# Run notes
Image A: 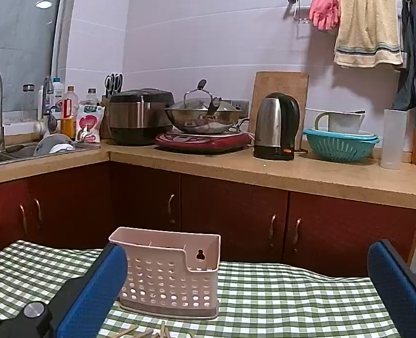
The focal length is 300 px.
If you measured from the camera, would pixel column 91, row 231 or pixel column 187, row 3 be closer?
pixel column 91, row 231
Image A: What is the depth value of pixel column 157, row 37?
163.5 cm
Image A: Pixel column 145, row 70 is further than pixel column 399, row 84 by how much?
71.0 cm
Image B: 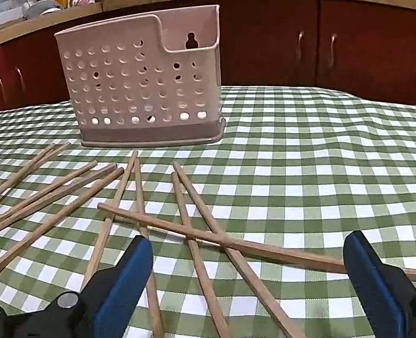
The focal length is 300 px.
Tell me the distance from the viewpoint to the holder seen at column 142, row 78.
29.3 cm
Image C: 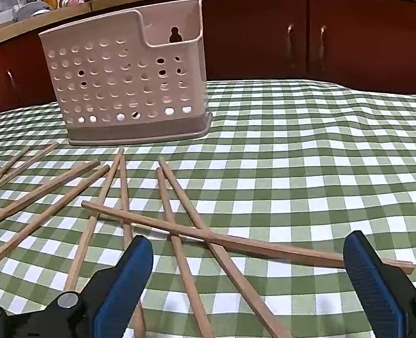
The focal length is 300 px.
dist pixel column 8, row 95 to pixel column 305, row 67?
79.8 cm
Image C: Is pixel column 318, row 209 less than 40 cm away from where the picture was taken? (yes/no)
yes
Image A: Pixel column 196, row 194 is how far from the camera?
94.5 cm
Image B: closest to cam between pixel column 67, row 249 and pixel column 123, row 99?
pixel column 67, row 249
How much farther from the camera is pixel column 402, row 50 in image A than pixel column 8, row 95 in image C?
22.0 cm
